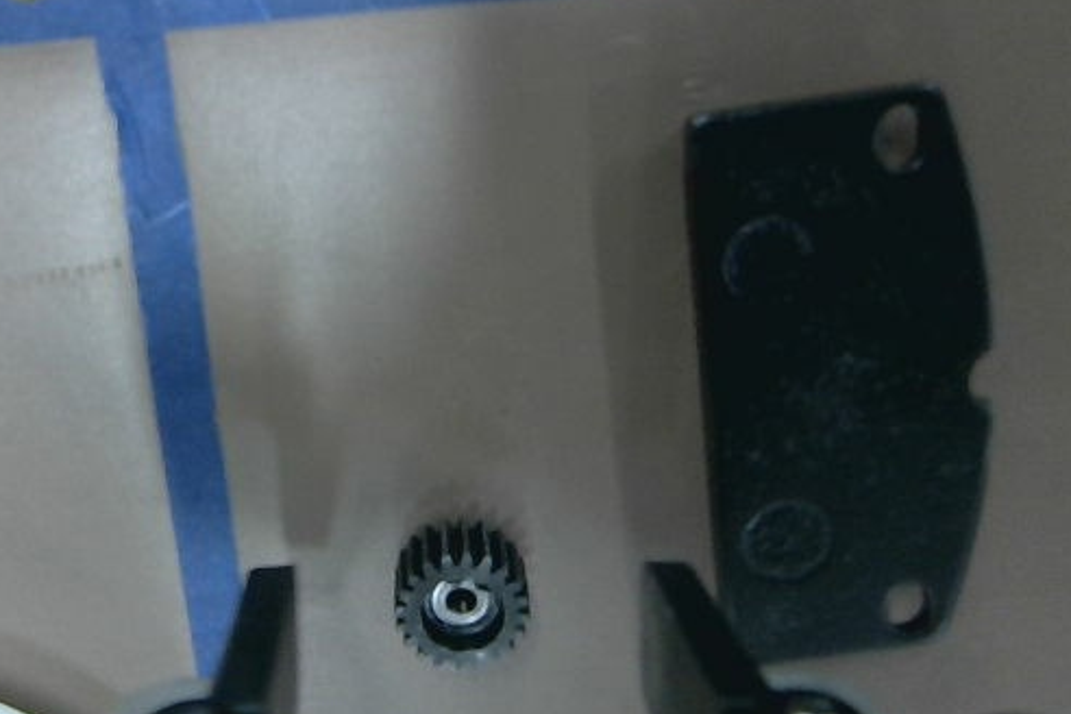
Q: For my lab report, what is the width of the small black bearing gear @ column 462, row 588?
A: 0.021 metres
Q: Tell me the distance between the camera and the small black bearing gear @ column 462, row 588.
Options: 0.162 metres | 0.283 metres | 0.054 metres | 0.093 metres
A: 0.162 metres
